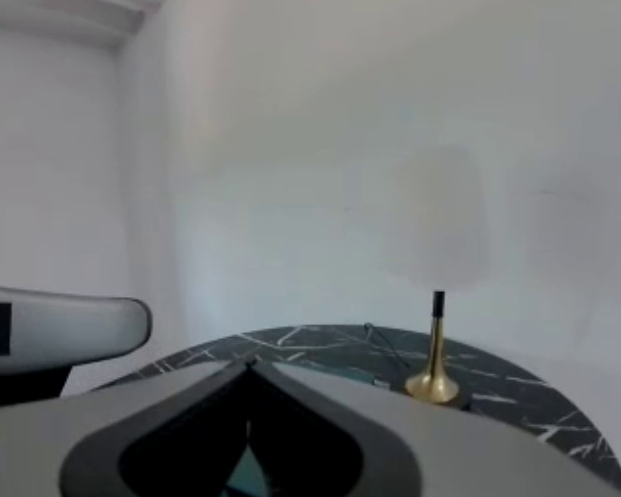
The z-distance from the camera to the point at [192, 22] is 879 millimeters.
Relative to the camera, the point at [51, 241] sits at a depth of 1055 millimeters.
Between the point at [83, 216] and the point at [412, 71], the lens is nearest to the point at [412, 71].
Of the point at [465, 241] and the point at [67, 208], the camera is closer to the point at [465, 241].
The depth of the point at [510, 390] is 434 millimeters.
